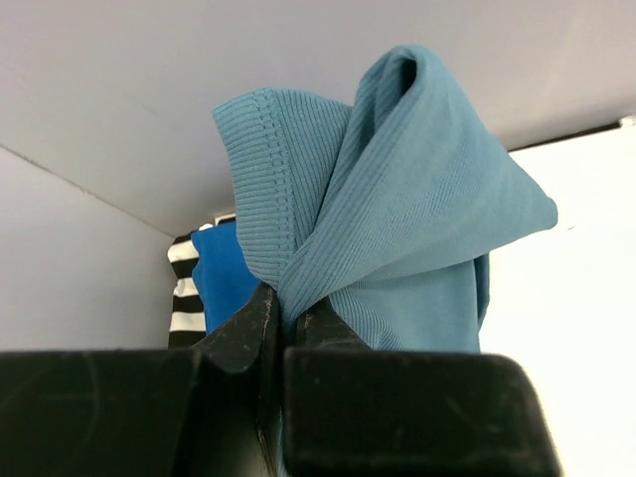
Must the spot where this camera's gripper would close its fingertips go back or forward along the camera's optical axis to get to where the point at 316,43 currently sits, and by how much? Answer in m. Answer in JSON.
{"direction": "forward", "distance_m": 0.084}

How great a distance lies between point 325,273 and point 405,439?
0.081 m

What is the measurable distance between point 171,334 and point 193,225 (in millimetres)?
120

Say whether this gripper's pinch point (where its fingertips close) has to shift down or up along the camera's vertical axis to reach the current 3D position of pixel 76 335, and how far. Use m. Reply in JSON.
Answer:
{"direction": "down", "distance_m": 0.053}

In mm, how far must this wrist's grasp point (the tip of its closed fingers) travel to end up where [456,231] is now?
68

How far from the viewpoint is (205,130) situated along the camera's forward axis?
0.961 feet

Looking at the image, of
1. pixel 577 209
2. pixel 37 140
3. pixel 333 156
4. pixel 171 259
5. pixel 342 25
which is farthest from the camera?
pixel 171 259

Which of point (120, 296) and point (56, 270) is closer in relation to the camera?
point (56, 270)

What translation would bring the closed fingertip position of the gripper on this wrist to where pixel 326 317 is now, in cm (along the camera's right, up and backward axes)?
(0.9, -0.3, 4.9)

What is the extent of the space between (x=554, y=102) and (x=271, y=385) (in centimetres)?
34.9

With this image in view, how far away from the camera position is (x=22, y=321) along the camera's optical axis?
0.250m

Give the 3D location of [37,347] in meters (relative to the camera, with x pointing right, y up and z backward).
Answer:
(-0.182, -0.070, -0.257)

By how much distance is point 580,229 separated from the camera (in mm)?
323

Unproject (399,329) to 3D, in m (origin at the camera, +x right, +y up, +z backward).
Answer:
(0.037, -0.036, -0.163)

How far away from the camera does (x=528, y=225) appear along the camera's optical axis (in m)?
0.187

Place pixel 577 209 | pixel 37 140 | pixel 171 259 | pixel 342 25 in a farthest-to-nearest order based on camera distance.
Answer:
pixel 171 259 → pixel 577 209 → pixel 37 140 → pixel 342 25

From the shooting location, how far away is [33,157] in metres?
0.279

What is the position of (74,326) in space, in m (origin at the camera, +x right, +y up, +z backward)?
(-0.176, -0.063, -0.288)

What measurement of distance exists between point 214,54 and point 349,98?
0.102m

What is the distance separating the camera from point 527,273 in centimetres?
32.4

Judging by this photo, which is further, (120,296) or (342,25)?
(120,296)

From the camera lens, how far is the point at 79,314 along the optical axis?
29.6 centimetres

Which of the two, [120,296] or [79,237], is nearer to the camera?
[79,237]

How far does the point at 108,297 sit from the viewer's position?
32.9 cm

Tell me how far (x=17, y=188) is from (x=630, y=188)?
47.4 cm

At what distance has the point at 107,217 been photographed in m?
0.348

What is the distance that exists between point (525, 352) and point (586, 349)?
43 mm
